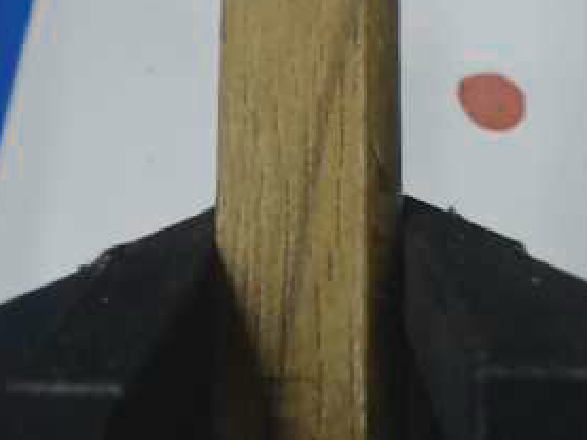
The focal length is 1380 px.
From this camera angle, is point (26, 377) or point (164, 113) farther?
point (164, 113)

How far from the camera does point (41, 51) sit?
33.5 centimetres

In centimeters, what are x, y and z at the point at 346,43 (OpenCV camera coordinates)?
(0.5, -1.7, 12.8)

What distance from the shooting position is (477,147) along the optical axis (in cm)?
33.1

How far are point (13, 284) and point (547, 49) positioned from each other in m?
0.143

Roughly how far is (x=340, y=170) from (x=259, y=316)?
1.5 cm

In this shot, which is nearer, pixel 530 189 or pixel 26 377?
pixel 26 377

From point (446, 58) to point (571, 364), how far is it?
0.257 metres

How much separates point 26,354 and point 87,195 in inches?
9.23

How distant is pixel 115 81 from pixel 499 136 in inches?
3.71

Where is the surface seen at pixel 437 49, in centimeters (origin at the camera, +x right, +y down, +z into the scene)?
(3.6, -4.2, 33.9)

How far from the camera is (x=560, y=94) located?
13.42 inches

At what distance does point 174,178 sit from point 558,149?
0.094 meters

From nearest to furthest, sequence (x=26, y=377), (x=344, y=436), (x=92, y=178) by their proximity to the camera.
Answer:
(x=26, y=377) → (x=344, y=436) → (x=92, y=178)

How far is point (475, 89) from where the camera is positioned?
1.101ft

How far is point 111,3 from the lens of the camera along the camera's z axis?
343 mm

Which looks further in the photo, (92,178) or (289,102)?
(92,178)

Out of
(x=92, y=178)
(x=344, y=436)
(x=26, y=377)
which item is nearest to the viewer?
(x=26, y=377)

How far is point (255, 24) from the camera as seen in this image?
132 millimetres

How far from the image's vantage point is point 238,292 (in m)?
0.128

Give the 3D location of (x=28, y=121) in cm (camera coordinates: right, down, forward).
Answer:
(-6.3, -2.3, 32.8)

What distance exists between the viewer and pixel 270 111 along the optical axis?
5.13 inches

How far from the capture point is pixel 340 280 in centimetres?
12.5
